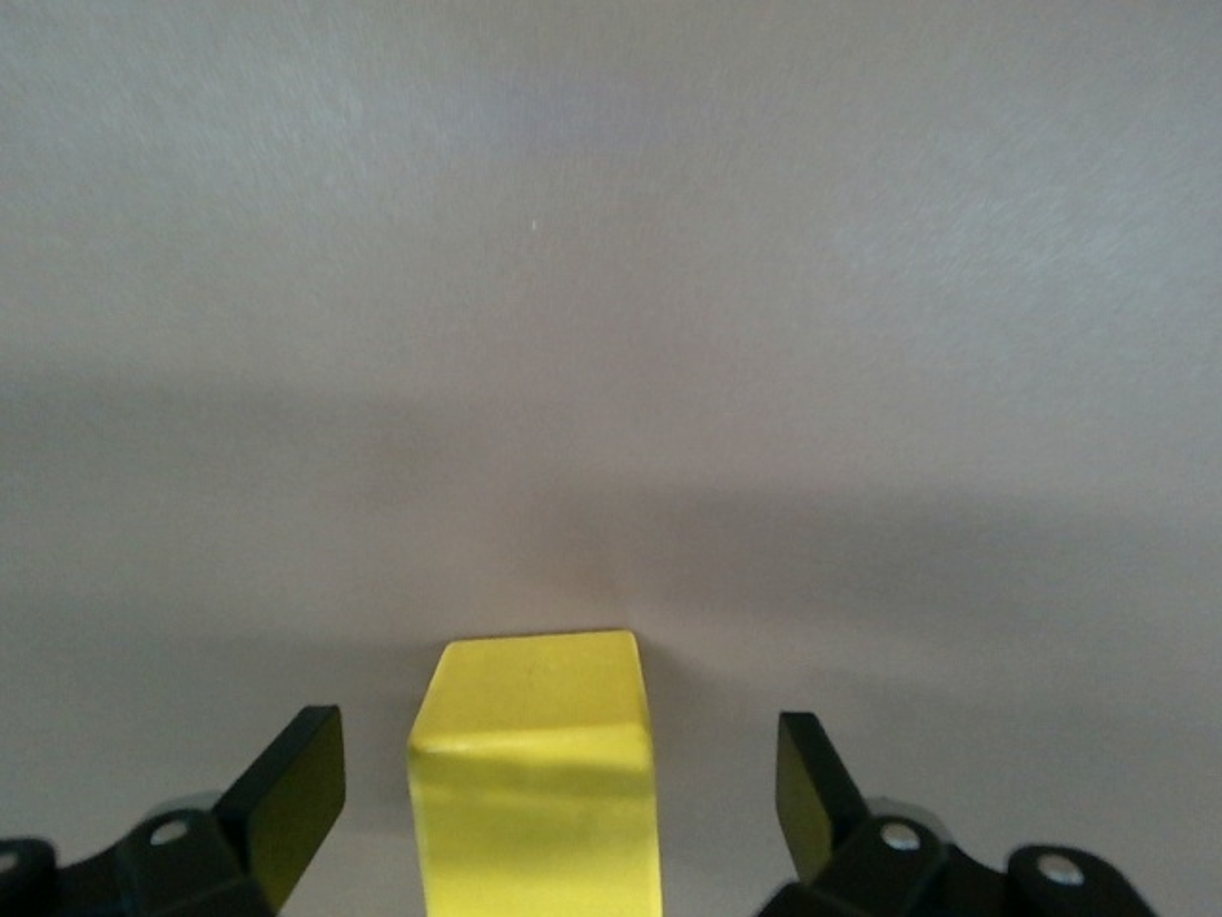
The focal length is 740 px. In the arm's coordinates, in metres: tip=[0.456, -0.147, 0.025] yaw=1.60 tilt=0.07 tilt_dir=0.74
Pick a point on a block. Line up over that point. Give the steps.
Block: pixel (537, 772)
Spot straight below the gripper: (567, 730)
Gap right in the picture ≈ -0.006 m
Gap up in the picture ≈ 0.001 m
Picture right, in the arm's axes = (cos(yaw), sin(yaw)) = (cos(1.60), sin(1.60)) = (-0.029, 1.000)
Picture up, in the arm's axes = (-sin(yaw), cos(yaw)) = (-1.000, -0.029)
Move = gap right × picture right + gap up × picture up = -0.006 × (-0.029, 1.000) + 0.001 × (-1.000, -0.029) = (-0.001, -0.006) m
New position = tip + move = (0.456, -0.147) + (-0.001, -0.006) = (0.455, -0.153) m
Distance to move = √((-0.001)² + (-0.006)²) = 0.006 m
Already lined up (within 0.02 m)? 0.006 < 0.02, so yes
